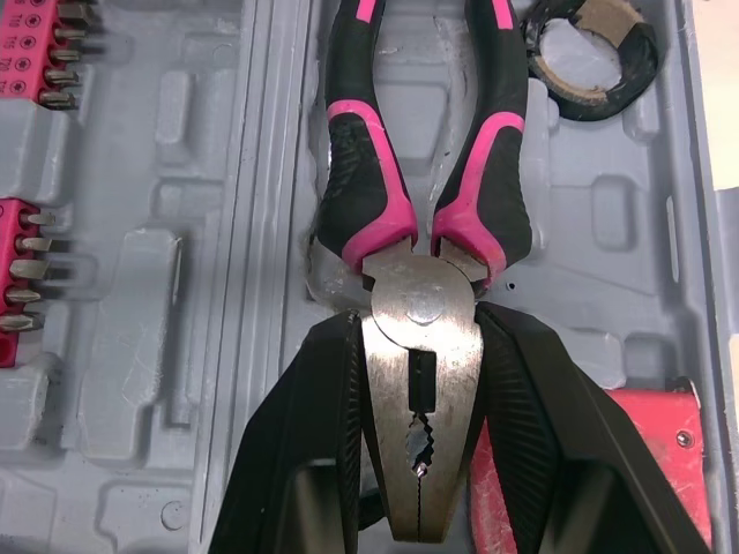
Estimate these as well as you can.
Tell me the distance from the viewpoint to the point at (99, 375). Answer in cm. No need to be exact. 13
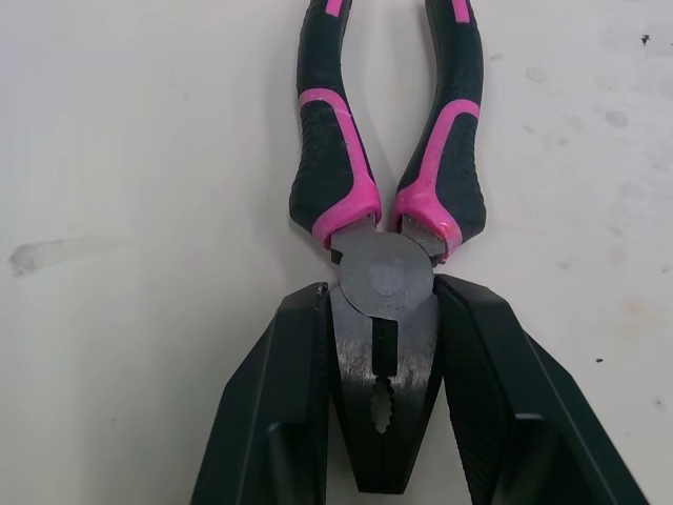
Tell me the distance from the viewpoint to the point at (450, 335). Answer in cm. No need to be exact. 8
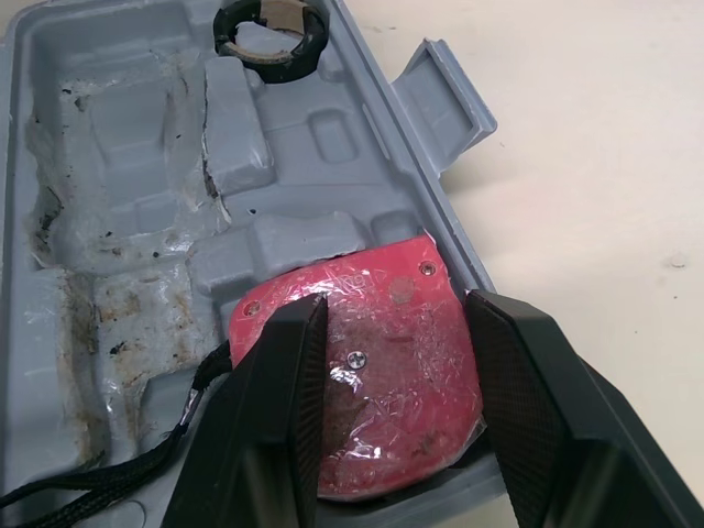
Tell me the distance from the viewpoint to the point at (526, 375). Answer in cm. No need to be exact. 7
